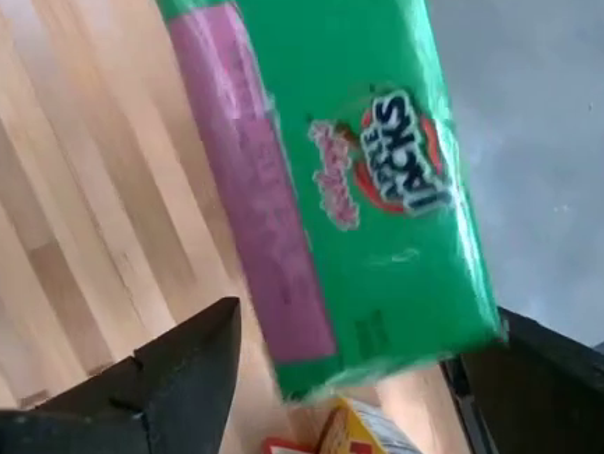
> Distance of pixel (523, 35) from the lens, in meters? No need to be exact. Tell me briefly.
1.4 m.
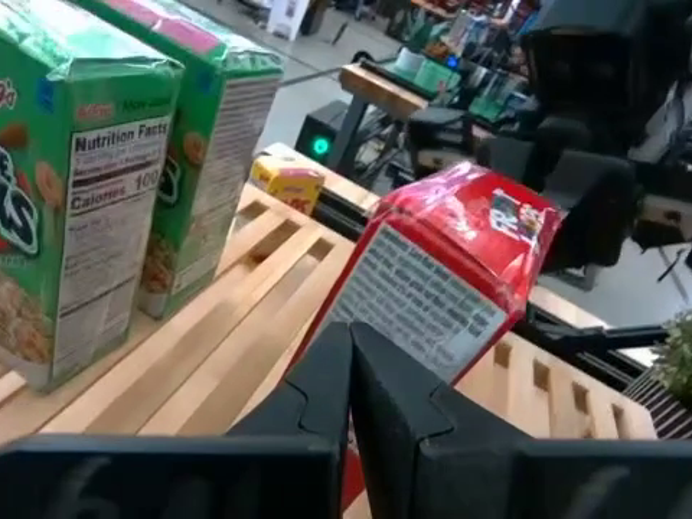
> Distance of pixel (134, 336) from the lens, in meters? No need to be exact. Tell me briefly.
0.2 m.
